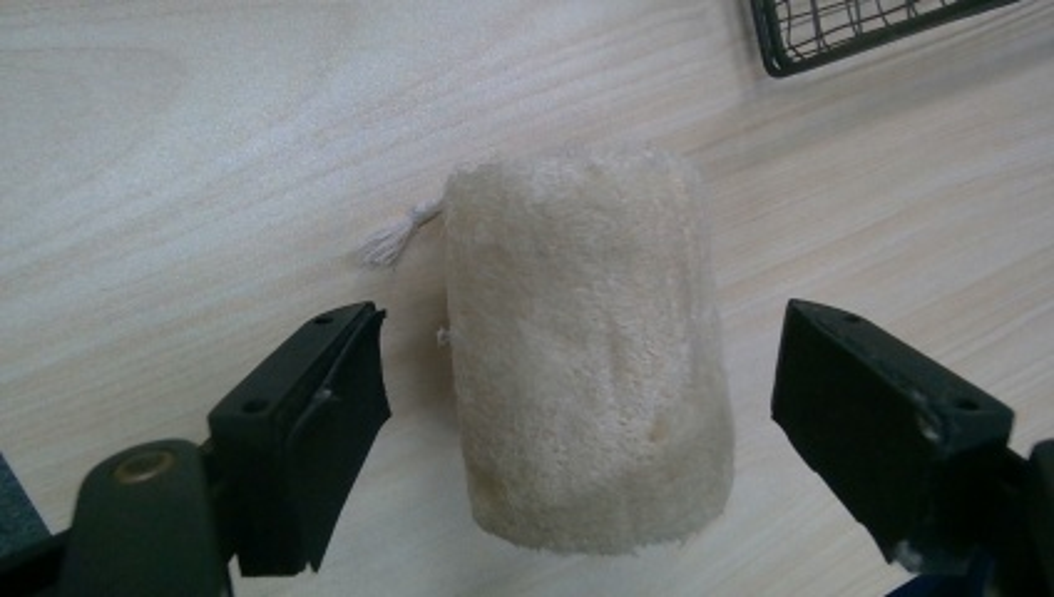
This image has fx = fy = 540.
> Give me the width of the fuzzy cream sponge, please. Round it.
2 in
